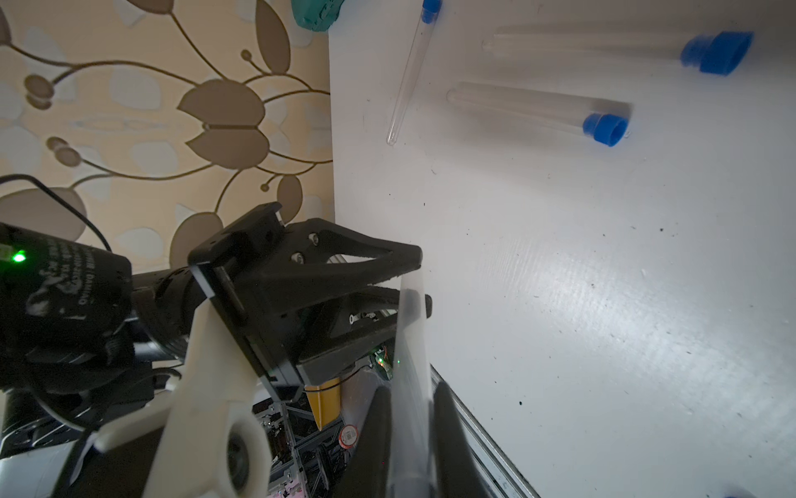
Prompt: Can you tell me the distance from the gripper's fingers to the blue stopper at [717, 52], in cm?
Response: 20.3

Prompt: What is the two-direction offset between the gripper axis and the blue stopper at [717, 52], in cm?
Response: right 14.7 / up 10.5

